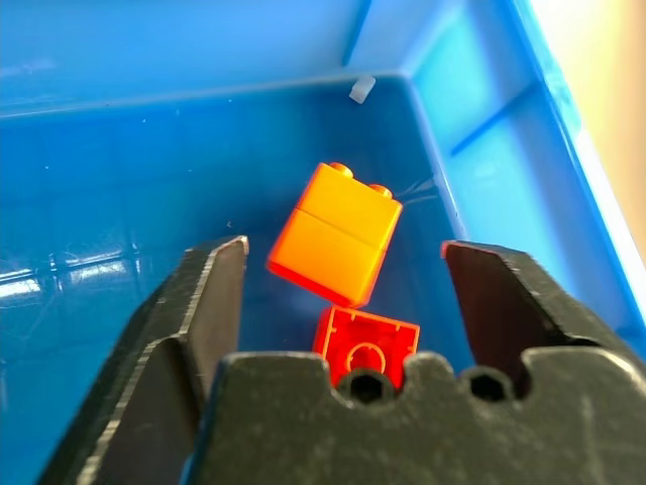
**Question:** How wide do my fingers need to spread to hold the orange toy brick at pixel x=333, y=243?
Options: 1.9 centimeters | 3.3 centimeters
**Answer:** 3.3 centimeters

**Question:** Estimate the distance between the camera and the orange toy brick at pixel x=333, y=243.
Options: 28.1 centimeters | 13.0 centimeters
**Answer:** 13.0 centimeters

